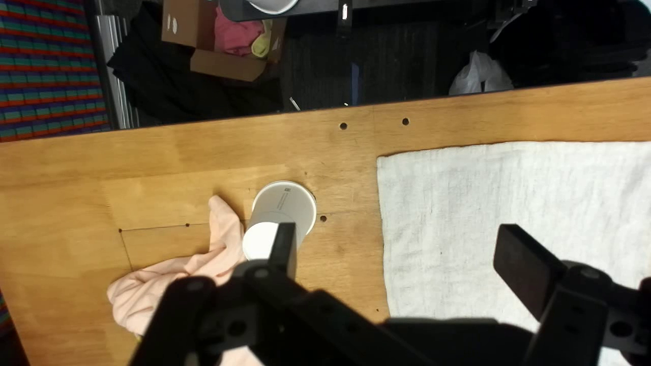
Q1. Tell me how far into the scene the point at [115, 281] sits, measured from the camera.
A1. Approximately 58.8 cm.

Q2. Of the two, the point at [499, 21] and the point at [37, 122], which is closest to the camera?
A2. The point at [499, 21].

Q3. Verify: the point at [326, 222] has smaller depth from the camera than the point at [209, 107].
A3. Yes.

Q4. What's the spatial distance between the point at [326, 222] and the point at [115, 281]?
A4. Approximately 35.0 cm.

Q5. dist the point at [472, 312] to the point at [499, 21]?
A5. Approximately 44.9 cm.

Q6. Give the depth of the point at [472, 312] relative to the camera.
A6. Approximately 55.2 cm.

